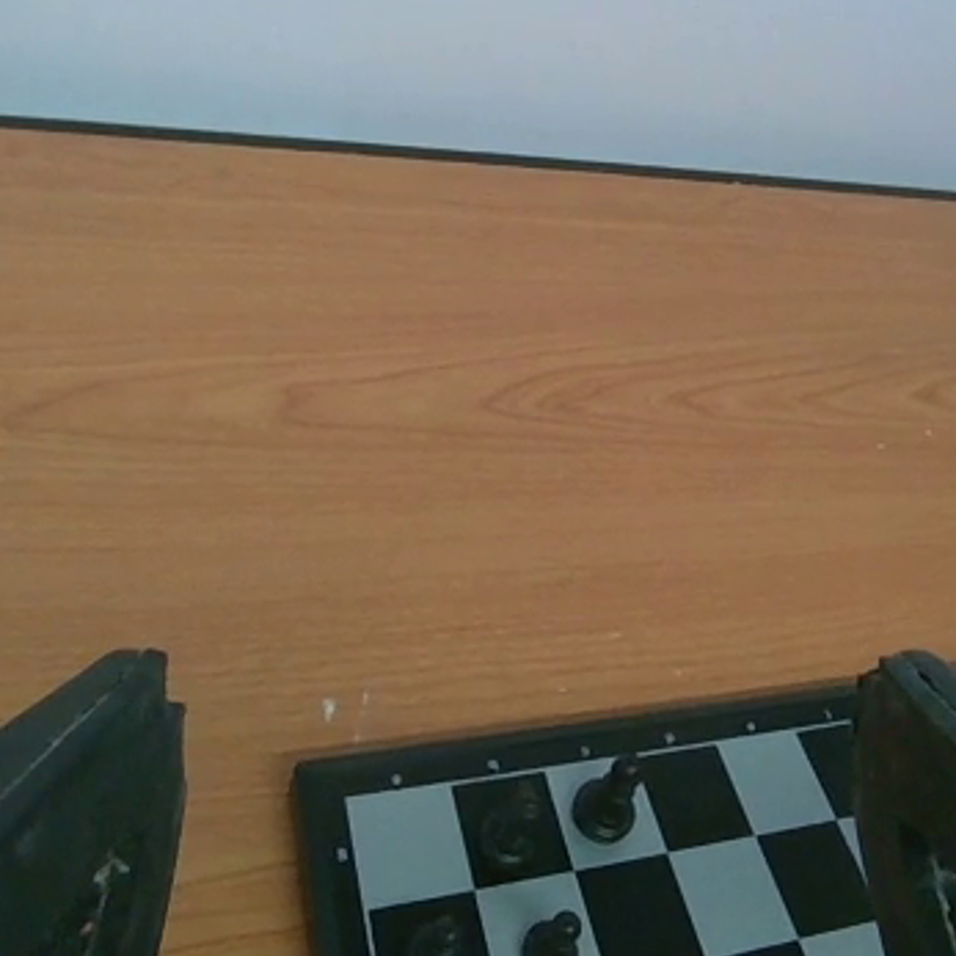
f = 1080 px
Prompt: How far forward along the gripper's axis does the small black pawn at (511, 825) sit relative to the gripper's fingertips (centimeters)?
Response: Around 16.0cm to go.

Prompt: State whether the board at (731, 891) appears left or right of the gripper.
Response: Confirmed: right.

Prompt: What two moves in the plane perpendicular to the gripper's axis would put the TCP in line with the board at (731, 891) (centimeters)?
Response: Move the gripper 6.6cm right and 22.1cm down.

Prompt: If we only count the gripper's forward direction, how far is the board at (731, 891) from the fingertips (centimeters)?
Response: 15.5cm along the approach axis.

